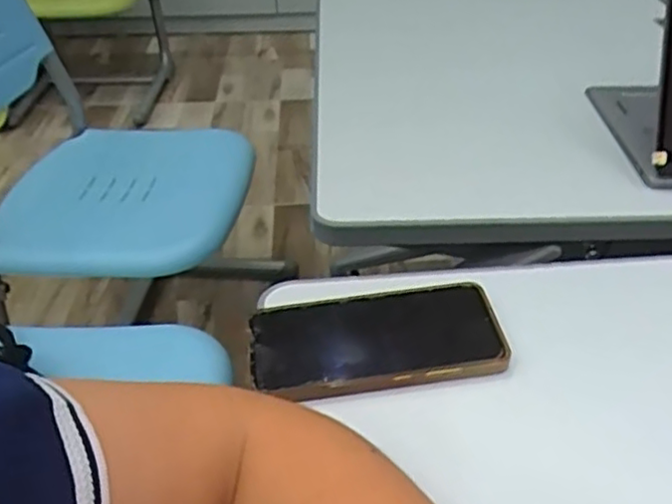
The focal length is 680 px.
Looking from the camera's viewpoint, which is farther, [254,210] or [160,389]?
[254,210]

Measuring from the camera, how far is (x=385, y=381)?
40.2 centimetres

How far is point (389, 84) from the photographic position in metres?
1.022

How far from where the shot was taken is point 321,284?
478 mm

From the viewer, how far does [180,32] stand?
7.253ft

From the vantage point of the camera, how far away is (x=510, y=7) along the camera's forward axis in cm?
98.4

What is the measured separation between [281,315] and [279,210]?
3.819 feet

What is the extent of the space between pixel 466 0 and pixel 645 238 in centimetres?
54.5

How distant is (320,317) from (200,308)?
978 millimetres

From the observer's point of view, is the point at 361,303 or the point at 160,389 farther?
the point at 361,303

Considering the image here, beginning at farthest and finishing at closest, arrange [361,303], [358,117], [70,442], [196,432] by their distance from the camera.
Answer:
[358,117] → [361,303] → [196,432] → [70,442]

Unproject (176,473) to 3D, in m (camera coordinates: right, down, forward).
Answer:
(-0.061, 0.085, 0.261)

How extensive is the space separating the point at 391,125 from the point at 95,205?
19.86 inches

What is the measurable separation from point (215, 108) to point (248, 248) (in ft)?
1.705

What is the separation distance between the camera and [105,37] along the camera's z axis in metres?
2.143

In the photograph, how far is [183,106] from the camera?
1.892m

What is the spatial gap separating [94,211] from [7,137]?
2.964ft

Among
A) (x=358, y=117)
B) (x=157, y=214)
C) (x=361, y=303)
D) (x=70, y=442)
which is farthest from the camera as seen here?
(x=157, y=214)

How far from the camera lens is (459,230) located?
20.88 inches

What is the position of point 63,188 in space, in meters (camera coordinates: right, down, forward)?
(-0.444, -0.103, 1.114)

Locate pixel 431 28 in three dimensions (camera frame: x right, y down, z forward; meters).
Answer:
(0.134, -0.314, 0.944)

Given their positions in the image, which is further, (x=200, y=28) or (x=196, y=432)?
(x=200, y=28)

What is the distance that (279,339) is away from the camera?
43.2 cm
